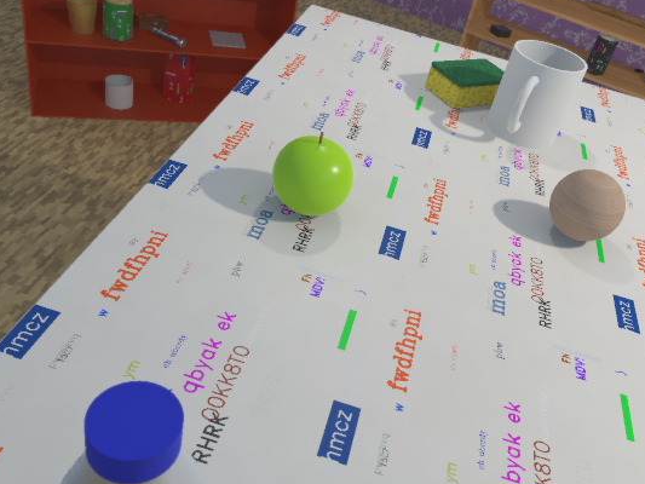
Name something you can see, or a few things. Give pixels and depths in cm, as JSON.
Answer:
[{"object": "ball", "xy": [587, 205], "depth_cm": 57.8}, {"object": "sponge", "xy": [465, 81], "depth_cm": 78.4}, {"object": "mug", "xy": [536, 93], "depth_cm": 71.7}]

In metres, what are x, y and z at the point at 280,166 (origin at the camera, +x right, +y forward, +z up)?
(-0.034, 0.542, 0.062)

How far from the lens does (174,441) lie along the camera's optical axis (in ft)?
0.681

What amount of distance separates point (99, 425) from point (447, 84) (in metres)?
0.678

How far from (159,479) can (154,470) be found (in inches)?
0.40

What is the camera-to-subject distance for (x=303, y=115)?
713mm

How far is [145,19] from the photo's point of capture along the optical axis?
84.04 inches

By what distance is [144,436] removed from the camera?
207 mm

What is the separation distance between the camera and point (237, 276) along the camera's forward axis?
0.495 meters

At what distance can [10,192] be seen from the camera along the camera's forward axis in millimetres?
1768

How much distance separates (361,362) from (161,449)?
0.847 feet

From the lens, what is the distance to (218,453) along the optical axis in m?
0.377

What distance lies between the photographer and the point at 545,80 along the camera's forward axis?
0.706 m

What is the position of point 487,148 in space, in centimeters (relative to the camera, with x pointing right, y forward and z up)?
(18.4, 73.6, 10.5)
